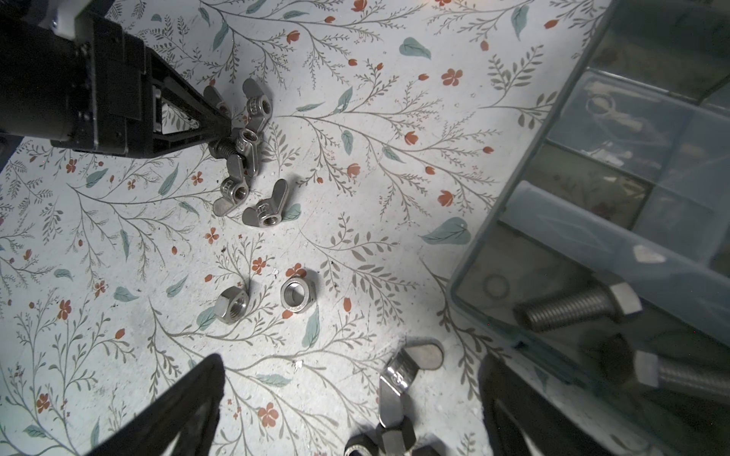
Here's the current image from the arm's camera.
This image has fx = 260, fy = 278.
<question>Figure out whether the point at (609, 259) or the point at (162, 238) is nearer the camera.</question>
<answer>The point at (609, 259).</answer>
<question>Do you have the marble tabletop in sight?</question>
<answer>Nope.</answer>
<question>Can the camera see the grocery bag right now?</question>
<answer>Nope.</answer>
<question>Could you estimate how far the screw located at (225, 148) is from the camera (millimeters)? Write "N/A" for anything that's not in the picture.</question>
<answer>236mm.</answer>
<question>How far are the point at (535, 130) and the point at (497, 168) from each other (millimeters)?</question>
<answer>39mm.</answer>
